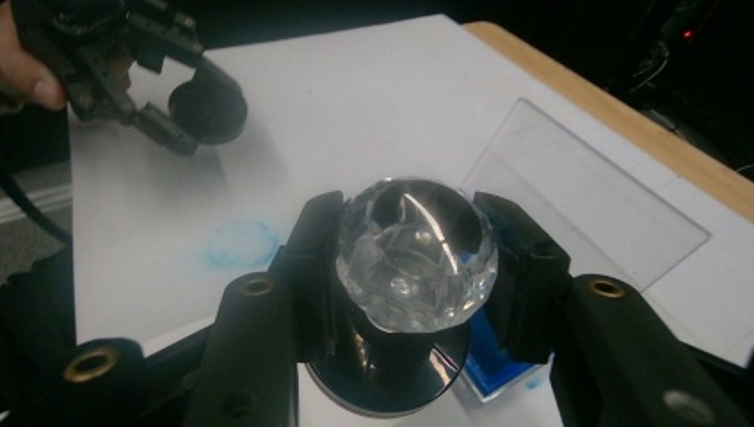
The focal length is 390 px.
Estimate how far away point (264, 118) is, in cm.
37.9
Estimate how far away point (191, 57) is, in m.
0.296
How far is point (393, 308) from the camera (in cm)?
7.9
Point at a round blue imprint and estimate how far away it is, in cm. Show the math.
Location: (244, 242)
Edges: (210, 244), (278, 244)
Apparent size = 278 − 210 = 68 px
Actual size ≈ 4.8 cm
Depth = focal length × actual size / apparent size = 390 × 4.8 / 68 = 27.5 cm
